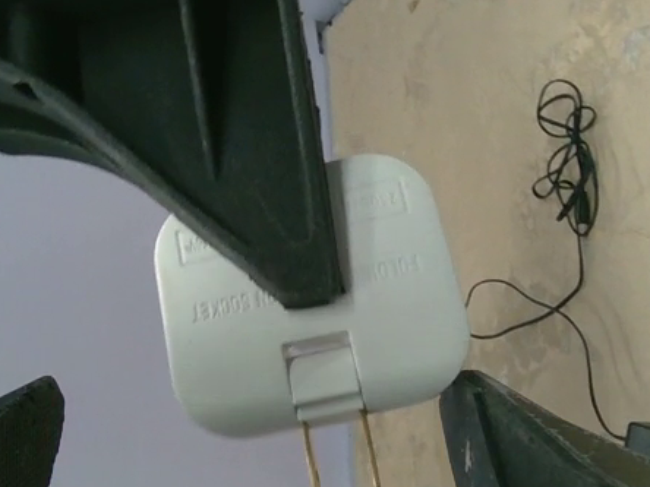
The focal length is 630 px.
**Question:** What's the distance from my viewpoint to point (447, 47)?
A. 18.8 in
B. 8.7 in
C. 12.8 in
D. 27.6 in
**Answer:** D

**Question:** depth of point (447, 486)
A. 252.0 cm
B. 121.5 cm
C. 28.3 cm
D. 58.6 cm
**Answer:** D

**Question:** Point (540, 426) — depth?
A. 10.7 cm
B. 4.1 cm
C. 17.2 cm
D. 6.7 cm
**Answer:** A

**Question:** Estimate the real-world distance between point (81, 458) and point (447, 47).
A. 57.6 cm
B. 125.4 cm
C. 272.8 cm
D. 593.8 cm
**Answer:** A

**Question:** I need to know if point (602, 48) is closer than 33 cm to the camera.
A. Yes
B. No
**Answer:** B

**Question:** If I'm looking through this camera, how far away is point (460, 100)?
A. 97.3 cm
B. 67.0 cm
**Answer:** B

